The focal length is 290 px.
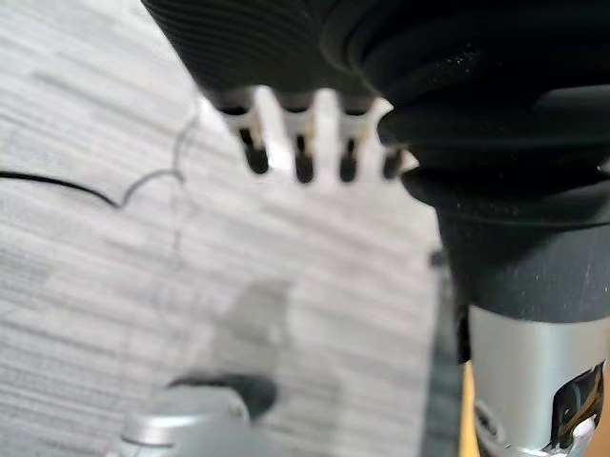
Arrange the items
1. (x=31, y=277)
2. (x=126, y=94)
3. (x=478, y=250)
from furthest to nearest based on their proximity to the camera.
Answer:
(x=126, y=94) > (x=31, y=277) > (x=478, y=250)

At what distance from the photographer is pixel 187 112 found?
2.267ft

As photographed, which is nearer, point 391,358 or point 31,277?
point 31,277

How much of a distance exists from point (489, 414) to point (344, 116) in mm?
117

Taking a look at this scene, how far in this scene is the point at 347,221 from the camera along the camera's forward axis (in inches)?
29.49

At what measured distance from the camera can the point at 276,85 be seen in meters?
0.094

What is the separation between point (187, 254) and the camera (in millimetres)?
587

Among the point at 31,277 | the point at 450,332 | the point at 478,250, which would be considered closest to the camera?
the point at 478,250

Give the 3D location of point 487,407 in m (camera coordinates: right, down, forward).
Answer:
(0.044, 0.043, 0.074)

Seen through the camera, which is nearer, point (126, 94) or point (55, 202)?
point (55, 202)

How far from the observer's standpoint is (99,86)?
24.42 inches

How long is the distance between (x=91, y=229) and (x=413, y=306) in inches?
28.13

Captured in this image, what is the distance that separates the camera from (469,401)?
0.517m

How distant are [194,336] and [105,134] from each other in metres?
0.458

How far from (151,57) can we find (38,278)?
0.535m

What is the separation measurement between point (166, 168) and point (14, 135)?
0.879 ft

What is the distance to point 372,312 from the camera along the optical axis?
68.6 centimetres

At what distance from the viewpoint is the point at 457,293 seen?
76 mm

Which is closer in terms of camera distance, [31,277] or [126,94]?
[31,277]

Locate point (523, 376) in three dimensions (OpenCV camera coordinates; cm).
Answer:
(4.6, 3.1, 6.4)

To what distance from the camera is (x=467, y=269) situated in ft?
0.222

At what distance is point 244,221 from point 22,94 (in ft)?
1.656

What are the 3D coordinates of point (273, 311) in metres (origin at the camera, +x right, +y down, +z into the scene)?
(-0.084, 0.157, 0.608)
